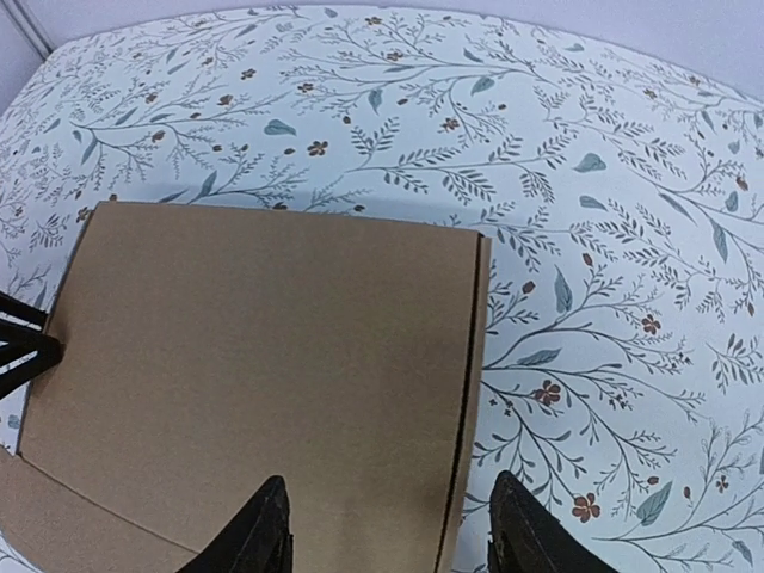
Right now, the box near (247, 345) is 12 cm from the gripper tips.
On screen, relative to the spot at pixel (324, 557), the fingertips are higher.
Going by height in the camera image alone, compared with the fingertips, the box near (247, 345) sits higher.
